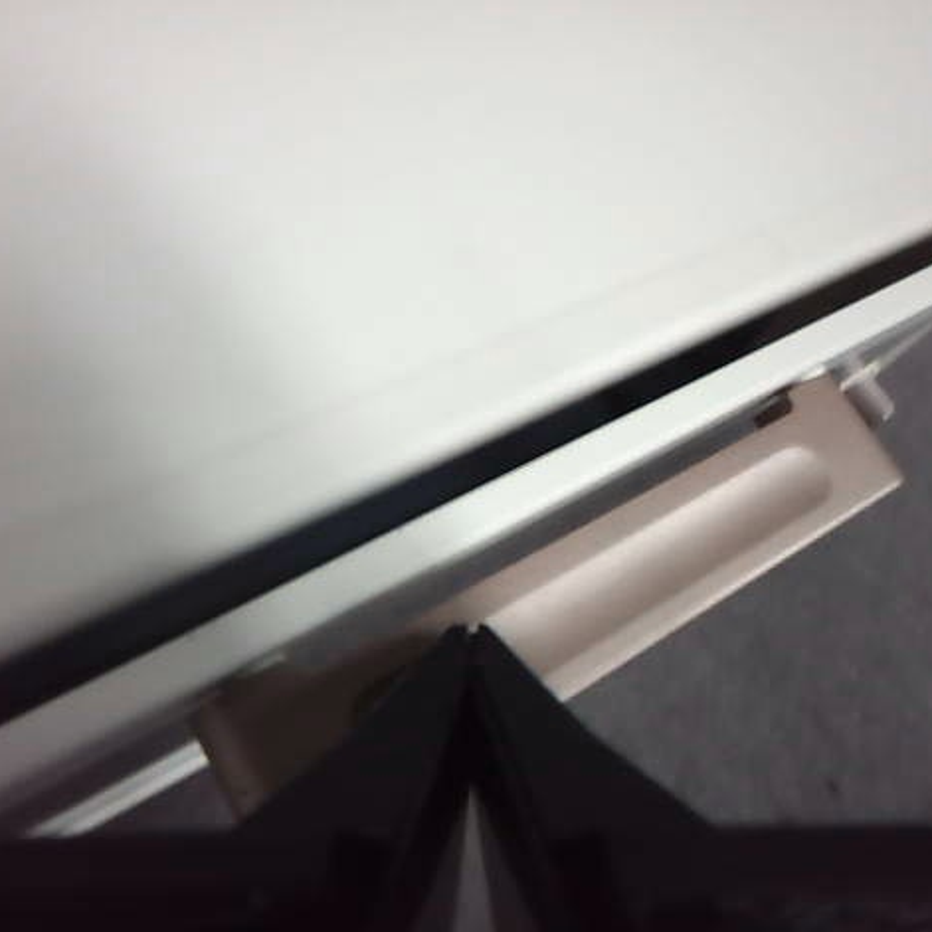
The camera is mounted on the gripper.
<question>The beige bar handle near (x=671, y=545) left of the gripper?
Options: Yes | No</question>
<answer>No</answer>
<question>How far is it, along the gripper's heading, from the fingertips to the beige bar handle near (x=671, y=545)?
Options: 7 mm | 29 mm | 14 mm | 62 mm</question>
<answer>29 mm</answer>
